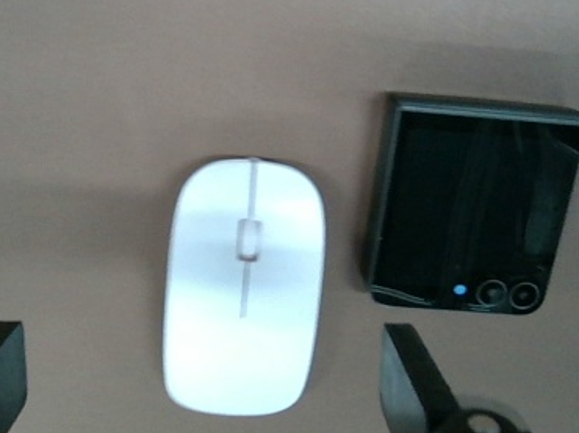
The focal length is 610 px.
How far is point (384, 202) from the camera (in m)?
0.223
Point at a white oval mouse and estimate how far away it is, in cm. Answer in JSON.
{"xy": [244, 263], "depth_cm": 22.0}
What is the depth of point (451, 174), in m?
0.223
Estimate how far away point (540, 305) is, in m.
0.238
